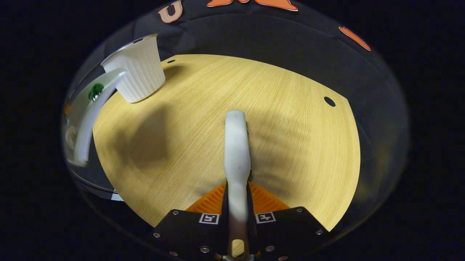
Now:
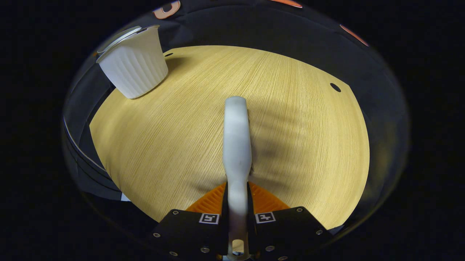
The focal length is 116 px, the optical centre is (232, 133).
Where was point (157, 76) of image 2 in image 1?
[154, 84]
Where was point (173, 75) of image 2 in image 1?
[169, 84]
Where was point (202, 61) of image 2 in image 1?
[197, 71]
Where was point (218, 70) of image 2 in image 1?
[208, 81]
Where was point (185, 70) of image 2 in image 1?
[181, 79]
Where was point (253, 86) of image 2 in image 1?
[236, 99]
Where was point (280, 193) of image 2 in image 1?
hidden
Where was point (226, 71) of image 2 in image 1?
[215, 83]
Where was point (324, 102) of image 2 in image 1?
[312, 117]
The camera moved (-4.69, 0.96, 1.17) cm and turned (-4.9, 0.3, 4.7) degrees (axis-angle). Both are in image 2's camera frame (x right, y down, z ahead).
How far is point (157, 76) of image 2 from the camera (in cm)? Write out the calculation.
In image 1: (154, 84)
Lens distortion: too large to triangulate
Depth by eye ≈ 23.3 cm
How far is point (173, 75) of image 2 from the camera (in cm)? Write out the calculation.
In image 1: (169, 84)
Lens distortion: too large to triangulate
Depth by eye ≈ 27.1 cm
